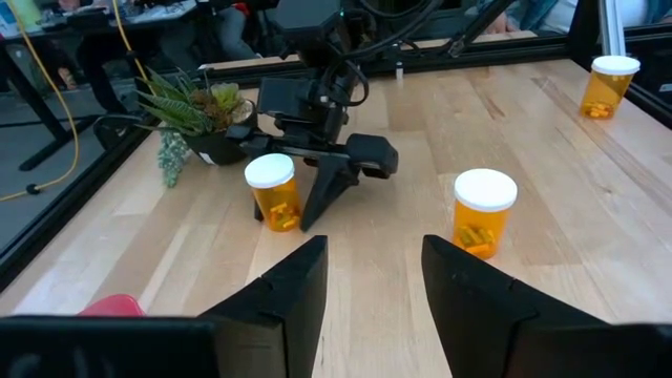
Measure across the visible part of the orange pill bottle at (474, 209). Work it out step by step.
True size ≈ 3.9 cm
Endpoints: (456, 203), (506, 221)
Size in the image = √((506 − 456)² + (221 − 203)²) = 53 px
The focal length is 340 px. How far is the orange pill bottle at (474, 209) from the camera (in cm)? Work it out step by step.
Depth = focal length × true size / size in the image = 340 × 3.9 / 53 = 25.0 cm
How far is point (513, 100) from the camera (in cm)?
49.3
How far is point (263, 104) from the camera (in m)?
0.310
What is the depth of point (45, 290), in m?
0.313
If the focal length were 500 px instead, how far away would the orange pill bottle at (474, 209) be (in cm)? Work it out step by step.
Depth = focal length × true size / size in the image = 500 × 3.9 / 53 = 36.8 cm
